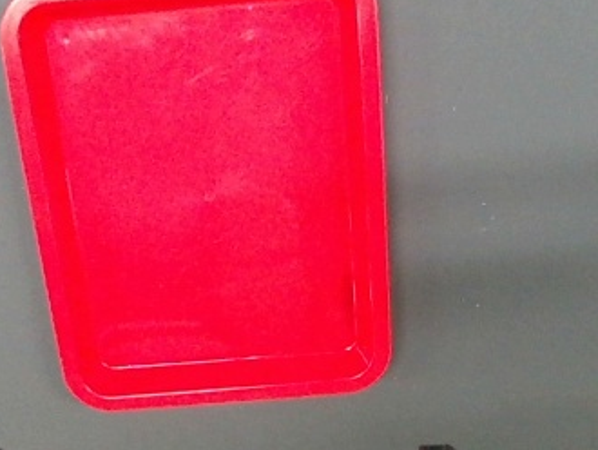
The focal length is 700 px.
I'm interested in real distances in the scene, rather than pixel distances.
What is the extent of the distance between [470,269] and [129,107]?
0.300m

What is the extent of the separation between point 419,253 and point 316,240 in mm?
84

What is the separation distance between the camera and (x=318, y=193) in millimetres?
554

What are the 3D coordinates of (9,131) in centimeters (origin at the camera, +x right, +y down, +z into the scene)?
(-22.3, -7.2, 52.8)

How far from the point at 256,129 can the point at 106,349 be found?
0.225 m

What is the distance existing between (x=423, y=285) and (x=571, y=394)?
0.553ft

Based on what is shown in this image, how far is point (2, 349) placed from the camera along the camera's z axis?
0.580 meters

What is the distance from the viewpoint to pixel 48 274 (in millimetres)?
539

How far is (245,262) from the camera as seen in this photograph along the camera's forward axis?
0.569m

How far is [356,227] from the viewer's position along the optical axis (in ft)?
1.836

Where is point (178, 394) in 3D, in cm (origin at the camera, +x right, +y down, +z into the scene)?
(-10.1, 14.1, 57.9)

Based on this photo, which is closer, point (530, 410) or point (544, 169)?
point (544, 169)

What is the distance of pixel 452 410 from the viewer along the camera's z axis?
0.616 meters

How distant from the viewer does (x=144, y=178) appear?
1.786 ft

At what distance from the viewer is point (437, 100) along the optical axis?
53.8 cm

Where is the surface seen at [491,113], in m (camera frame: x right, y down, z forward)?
(0.146, -0.085, 0.543)

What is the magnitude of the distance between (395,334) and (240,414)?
0.151 m

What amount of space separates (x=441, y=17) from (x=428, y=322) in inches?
9.56

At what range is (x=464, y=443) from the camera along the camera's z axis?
0.626 metres

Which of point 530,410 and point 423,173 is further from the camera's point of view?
point 530,410
